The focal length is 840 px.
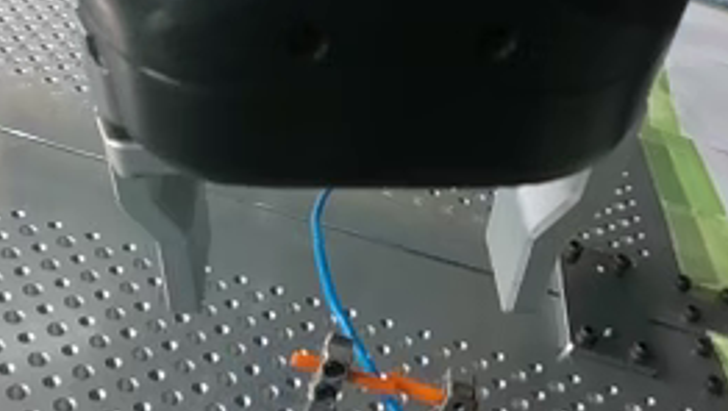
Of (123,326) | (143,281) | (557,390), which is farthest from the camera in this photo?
(557,390)

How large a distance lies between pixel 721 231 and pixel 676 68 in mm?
311

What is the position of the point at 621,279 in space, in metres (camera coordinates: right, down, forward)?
(0.155, 0.045, 0.526)

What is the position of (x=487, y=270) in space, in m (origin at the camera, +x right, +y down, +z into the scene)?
(0.072, 0.038, 0.500)

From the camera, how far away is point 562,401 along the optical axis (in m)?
0.426

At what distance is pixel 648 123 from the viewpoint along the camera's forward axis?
736 mm

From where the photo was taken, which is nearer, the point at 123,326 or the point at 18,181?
the point at 123,326

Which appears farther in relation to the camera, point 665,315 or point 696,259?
point 696,259

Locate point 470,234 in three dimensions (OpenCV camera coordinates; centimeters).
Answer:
(6.6, 1.8, 52.7)

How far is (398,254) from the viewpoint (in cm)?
49.0

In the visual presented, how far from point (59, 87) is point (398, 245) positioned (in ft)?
0.790

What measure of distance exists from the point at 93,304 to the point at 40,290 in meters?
0.026

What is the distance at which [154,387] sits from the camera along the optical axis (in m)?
0.358

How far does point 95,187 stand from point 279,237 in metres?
0.106

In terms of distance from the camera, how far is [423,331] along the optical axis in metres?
0.441

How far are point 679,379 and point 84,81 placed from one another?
15.84 inches

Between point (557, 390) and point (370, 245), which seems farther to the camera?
point (370, 245)

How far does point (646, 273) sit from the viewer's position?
0.546 meters

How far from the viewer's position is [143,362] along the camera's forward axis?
368 mm

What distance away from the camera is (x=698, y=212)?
2.063 feet

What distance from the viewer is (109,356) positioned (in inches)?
14.39

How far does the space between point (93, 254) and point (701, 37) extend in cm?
78.7

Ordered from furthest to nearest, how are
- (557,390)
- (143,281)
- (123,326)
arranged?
(557,390), (143,281), (123,326)
